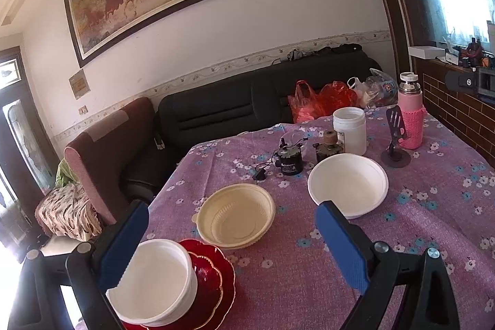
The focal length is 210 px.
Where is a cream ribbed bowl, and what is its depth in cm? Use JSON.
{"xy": [236, 215], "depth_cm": 41.1}
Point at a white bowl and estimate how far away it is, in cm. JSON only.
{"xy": [156, 281], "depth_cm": 25.9}
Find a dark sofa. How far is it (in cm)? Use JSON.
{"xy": [226, 105], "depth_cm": 157.1}
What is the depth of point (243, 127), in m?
1.514
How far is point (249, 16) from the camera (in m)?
1.485
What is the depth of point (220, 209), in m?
0.418
